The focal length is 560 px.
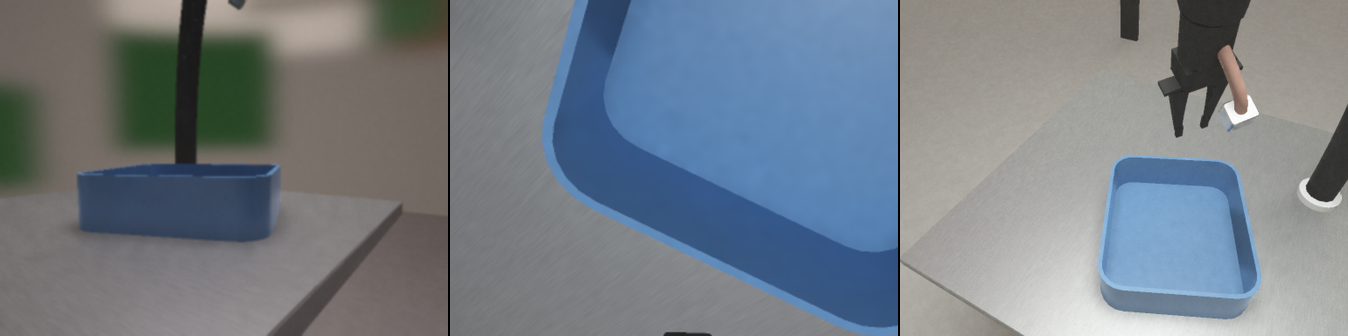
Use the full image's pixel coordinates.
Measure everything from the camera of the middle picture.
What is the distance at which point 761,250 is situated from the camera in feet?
1.27

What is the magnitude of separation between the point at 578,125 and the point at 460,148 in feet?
0.51

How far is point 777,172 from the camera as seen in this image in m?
0.42

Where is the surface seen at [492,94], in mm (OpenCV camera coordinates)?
(-145, -59, 459)

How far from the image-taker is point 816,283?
380 mm

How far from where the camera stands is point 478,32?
17.22 inches

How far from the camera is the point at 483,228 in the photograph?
0.53 m

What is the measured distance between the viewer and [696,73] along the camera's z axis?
0.40 metres

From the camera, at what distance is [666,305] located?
1.683 ft

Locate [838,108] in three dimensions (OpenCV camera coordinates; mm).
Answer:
(114, -41, 383)

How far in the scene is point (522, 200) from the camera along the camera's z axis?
502mm

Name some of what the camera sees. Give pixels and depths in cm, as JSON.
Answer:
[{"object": "bin", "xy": [859, 47], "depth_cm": 36.1}]
